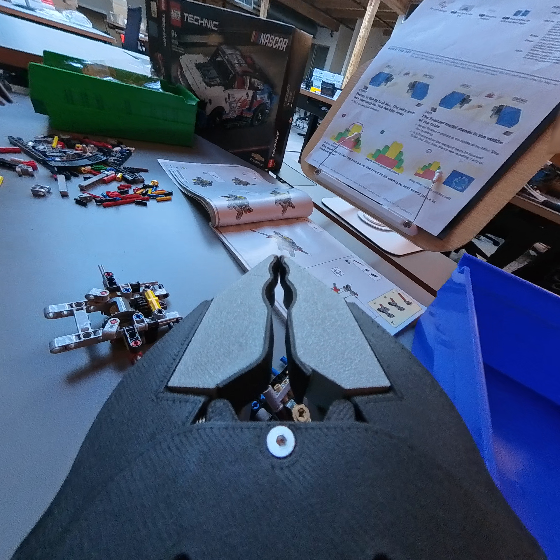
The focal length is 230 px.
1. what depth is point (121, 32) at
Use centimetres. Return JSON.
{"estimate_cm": 472.2}
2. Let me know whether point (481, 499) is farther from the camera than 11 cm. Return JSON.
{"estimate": false}
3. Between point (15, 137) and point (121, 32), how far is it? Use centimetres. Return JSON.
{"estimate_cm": 696.7}
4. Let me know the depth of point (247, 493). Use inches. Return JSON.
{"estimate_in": 1.7}
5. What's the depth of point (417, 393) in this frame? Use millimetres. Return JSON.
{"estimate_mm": 63}
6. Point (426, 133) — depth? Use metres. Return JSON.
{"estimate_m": 0.368}
